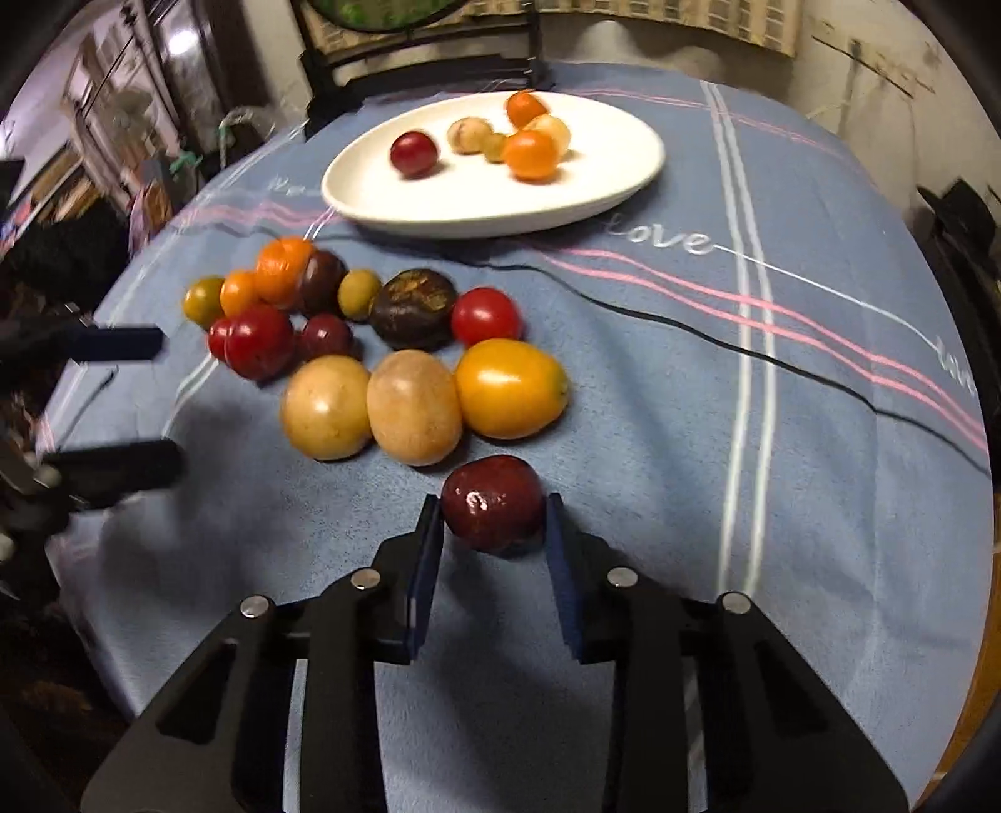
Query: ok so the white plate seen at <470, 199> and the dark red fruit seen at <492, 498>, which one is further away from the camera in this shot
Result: The white plate, by depth.
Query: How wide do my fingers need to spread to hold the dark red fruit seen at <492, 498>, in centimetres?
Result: 3.0 cm, roughly.
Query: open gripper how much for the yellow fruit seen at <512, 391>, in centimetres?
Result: 3.8 cm, roughly.
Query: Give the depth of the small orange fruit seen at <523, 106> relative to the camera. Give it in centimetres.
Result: That's 25.0 cm.
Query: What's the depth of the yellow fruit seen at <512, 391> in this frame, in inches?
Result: I'd estimate 5.0 in.
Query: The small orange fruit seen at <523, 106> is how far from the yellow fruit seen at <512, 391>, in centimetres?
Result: roughly 27.9 cm
